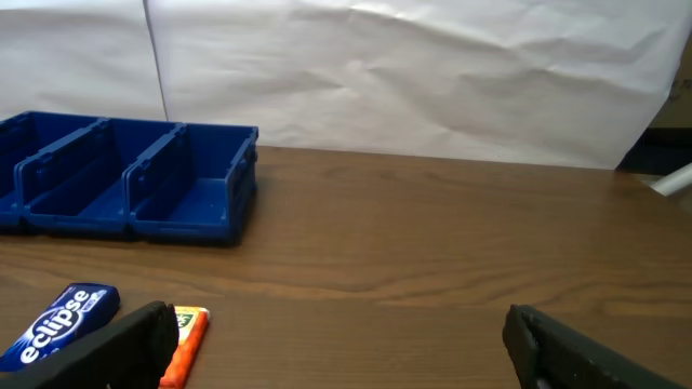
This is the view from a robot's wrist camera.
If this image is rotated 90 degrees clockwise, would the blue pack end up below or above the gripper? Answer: above
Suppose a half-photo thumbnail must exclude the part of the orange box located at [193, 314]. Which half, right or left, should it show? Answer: right
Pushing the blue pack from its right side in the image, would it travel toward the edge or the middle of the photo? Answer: the edge
